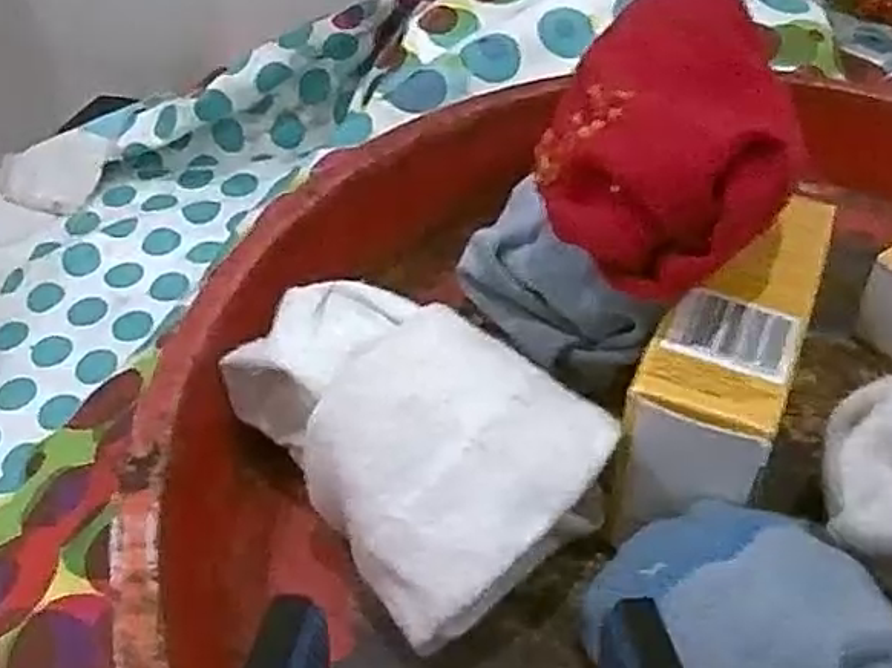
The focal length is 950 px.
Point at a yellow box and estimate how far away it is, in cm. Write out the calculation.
Pixel: (730, 370)
Opposite edges: (644, 351), (792, 384)
Span in the image = √((792 - 644)² + (384 - 351)²) = 152 px
True span ≈ 3.1 cm
Distance = focal length · true span / span in the image = 950 · 3.1 / 152 = 19.4 cm
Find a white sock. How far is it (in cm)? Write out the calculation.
Pixel: (439, 461)
Opposite edges: (305, 286), (539, 564)
Span in the image = √((539 - 305)² + (564 - 286)²) = 363 px
True span ≈ 7.4 cm
Distance = focal length · true span / span in the image = 950 · 7.4 / 363 = 19.4 cm
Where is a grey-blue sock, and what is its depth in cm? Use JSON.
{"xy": [554, 293], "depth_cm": 23.2}
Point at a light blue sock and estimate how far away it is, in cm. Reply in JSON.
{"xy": [768, 645], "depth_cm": 14.3}
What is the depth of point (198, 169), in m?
0.59
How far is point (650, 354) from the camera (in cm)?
18.5
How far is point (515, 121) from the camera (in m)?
0.29
